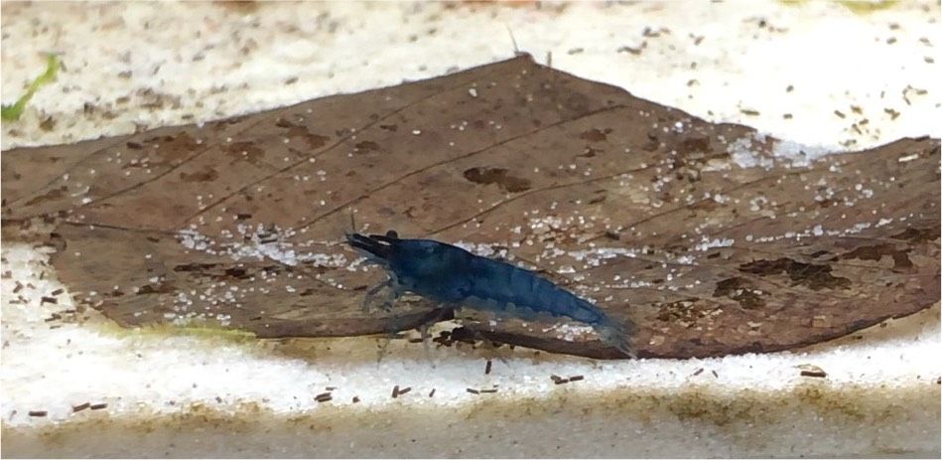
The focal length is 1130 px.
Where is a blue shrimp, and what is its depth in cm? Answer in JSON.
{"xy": [475, 284], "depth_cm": 8.9}
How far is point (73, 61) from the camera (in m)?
0.081
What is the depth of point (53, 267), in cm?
8.7
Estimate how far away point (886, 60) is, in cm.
8.5
